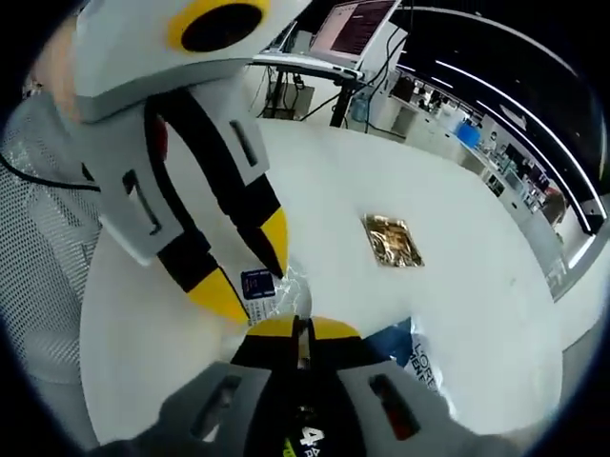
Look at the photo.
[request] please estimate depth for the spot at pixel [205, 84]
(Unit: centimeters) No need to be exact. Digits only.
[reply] 7
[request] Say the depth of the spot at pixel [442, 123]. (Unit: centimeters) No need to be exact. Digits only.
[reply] 190
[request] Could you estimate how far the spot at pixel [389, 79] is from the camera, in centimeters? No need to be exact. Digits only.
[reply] 247
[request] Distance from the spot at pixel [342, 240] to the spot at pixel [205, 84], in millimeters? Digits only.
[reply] 159
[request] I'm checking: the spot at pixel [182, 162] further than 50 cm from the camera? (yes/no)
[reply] no
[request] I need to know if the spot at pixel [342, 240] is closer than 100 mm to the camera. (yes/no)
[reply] no
